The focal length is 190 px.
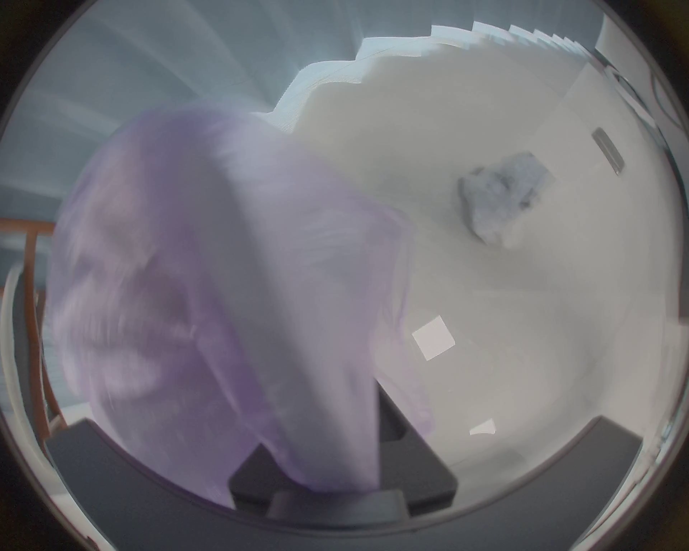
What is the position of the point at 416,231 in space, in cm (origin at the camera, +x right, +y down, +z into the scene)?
(10.3, -6.3, 24.9)

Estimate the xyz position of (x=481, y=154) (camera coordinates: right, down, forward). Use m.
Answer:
(0.223, -0.196, 0.224)

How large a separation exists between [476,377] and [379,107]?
1.608ft

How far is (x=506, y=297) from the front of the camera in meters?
0.209

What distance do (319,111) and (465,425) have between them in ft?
2.100

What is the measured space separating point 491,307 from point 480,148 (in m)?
0.255

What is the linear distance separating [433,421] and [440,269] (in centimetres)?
23.6

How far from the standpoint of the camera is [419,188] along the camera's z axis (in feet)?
0.821

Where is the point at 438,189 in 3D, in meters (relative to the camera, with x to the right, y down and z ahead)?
(0.140, -0.128, 0.243)

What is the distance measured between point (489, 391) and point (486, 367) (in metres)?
0.043

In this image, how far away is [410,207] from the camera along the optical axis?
25.2cm

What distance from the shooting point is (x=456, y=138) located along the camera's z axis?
0.237 meters

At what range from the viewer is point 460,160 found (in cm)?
23.4

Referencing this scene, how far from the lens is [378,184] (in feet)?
0.868

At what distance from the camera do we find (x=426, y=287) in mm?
240

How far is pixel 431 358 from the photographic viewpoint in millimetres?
232

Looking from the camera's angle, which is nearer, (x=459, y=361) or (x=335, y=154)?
(x=459, y=361)

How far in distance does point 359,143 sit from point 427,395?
1.379 feet

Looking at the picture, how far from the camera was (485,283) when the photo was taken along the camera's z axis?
0.721 ft

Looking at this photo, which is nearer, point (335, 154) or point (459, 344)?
point (459, 344)
